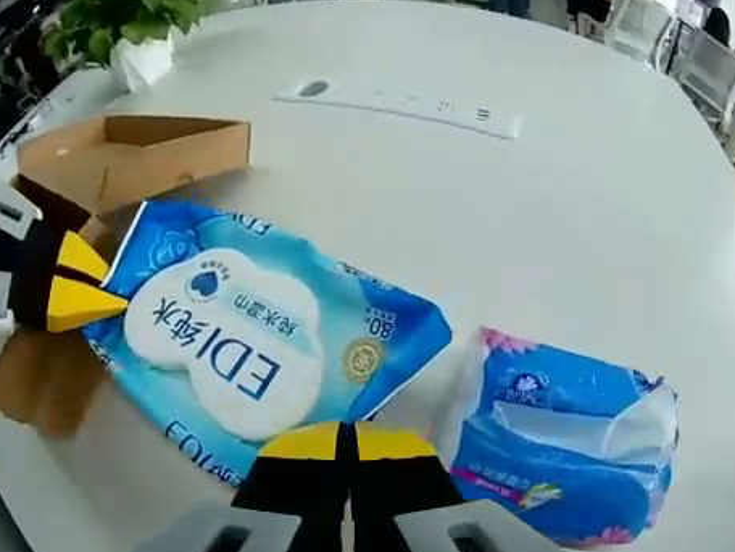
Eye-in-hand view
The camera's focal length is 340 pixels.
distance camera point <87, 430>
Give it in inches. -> around 6.7 in
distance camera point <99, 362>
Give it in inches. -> around 7.9 in
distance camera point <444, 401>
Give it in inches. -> around 7.1 in
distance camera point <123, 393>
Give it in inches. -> around 7.4 in
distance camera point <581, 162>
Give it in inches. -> around 11.1 in
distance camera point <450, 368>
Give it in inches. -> around 7.5 in
